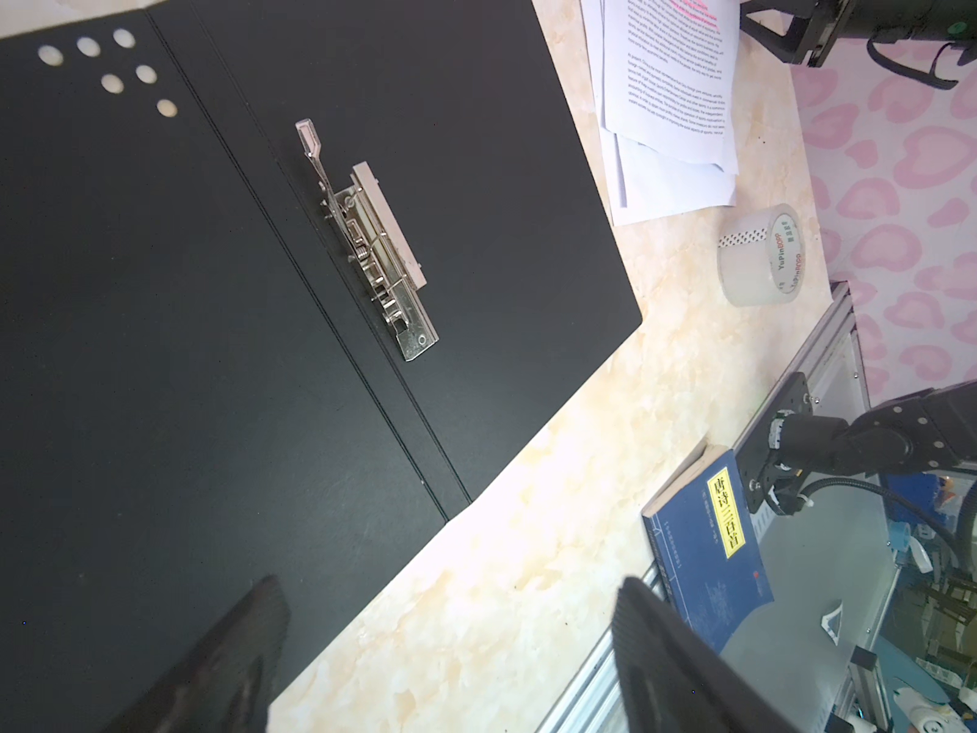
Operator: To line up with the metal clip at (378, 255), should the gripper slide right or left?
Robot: Left
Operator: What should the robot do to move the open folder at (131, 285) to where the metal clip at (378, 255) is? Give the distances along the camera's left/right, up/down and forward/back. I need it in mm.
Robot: 107 mm to the right, then 24 mm up, then 43 mm forward
